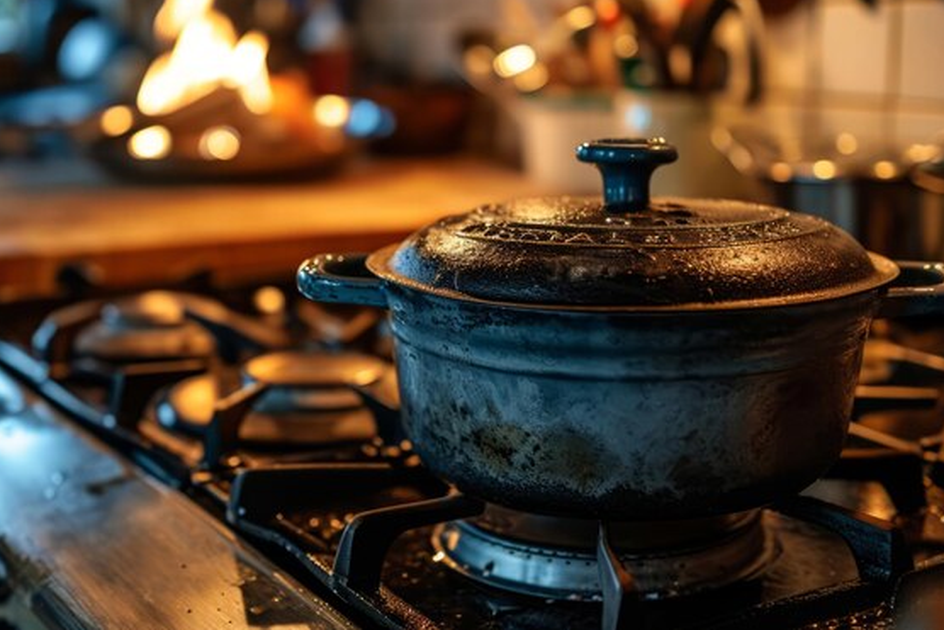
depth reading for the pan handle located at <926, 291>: 97.2cm
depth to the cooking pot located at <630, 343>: 89.7cm
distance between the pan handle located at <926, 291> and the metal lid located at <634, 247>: 15.1cm
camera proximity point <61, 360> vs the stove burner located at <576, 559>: the stove burner located at <576, 559>
